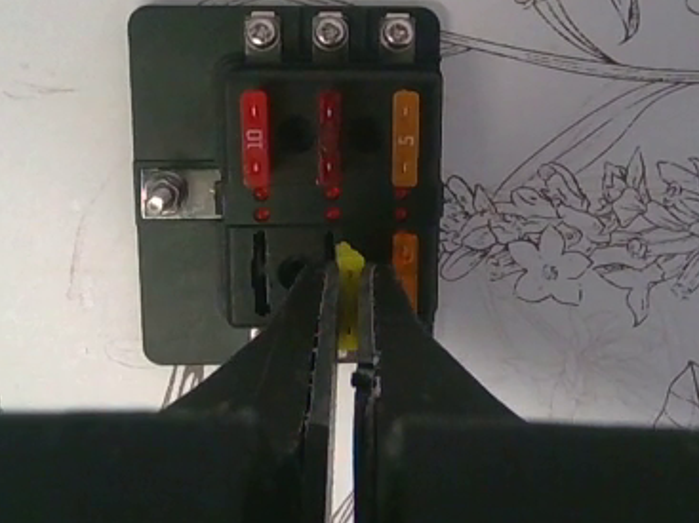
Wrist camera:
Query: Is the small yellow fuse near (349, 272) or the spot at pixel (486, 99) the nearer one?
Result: the small yellow fuse near (349, 272)
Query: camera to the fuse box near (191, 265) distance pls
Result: roughly 0.178 meters
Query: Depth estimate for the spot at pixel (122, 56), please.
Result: roughly 0.169 meters
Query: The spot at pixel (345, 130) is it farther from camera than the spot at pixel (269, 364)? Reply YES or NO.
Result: YES
